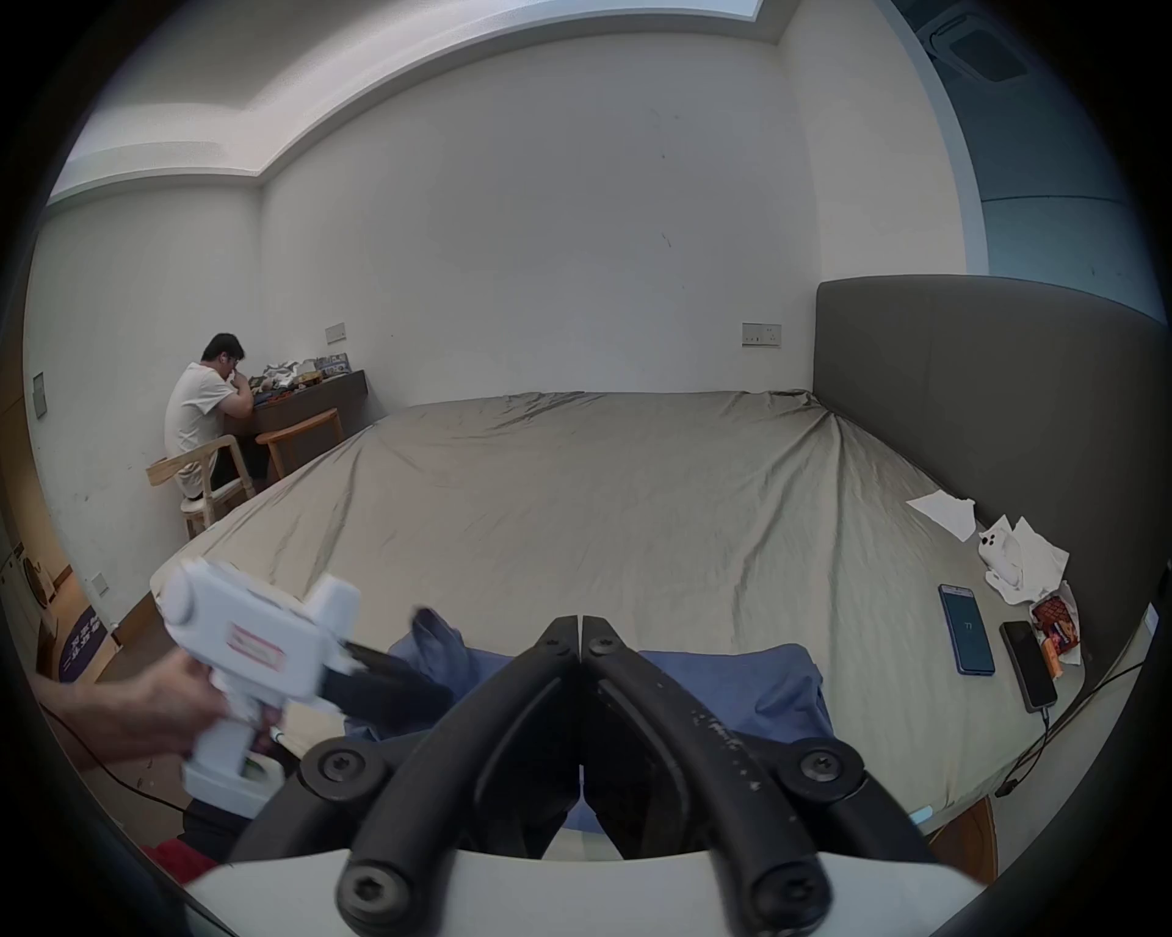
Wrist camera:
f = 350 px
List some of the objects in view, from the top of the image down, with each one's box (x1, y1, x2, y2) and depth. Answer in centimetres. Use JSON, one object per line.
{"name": "white wall socket", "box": [742, 323, 781, 347], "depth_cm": 127.4}
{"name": "brown wooden desk", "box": [224, 370, 367, 465], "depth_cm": 153.3}
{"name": "blue folded cloth", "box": [346, 608, 833, 832], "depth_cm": 22.9}

